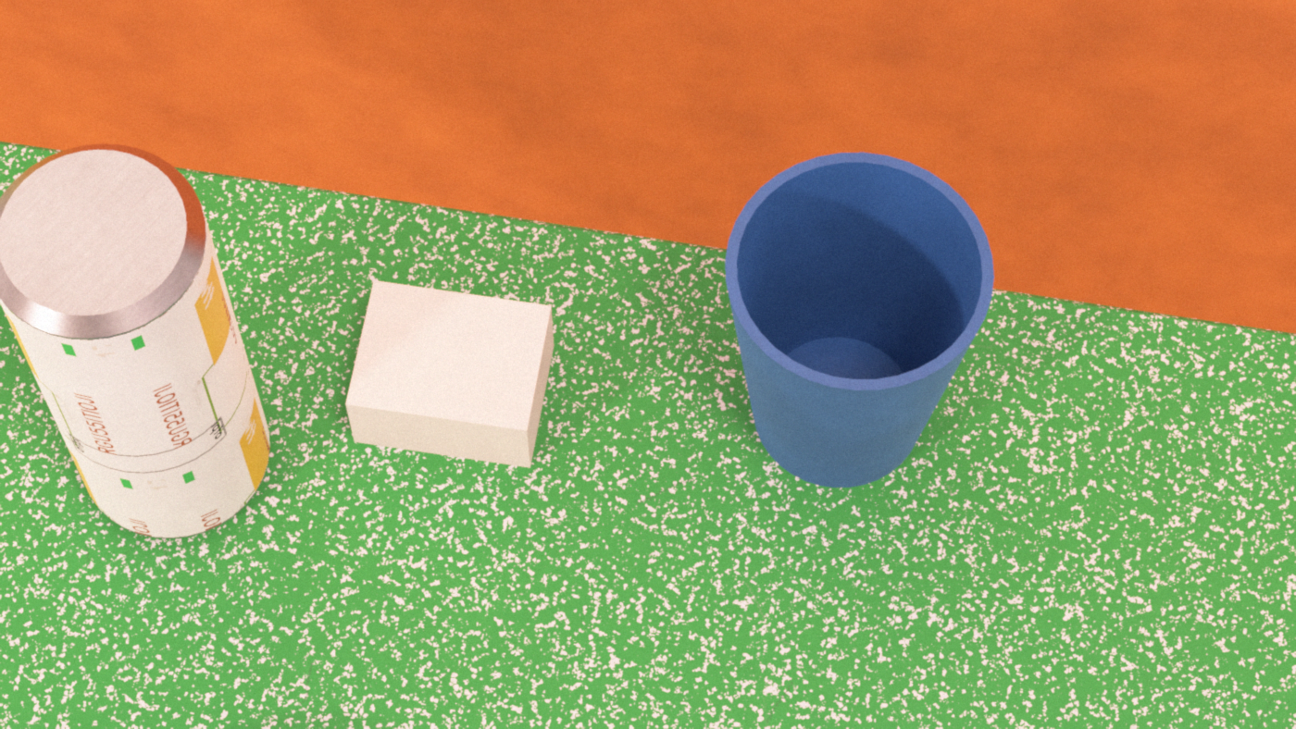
1. What is the distance between the cup seen at <853, 310> and the block seen at <451, 374>, measured point to point (mm)? Tell me briefly.
That's roughly 115 millimeters.
2. Distance, the point at <880, 283> to the can seen at <132, 338> (mm)? Tell me briefly.
They're about 217 millimeters apart.
3. Can you tell me whether the block seen at <451, 374> or the can seen at <132, 338> is closer to the camera? Tell me briefly.
Going with the can.
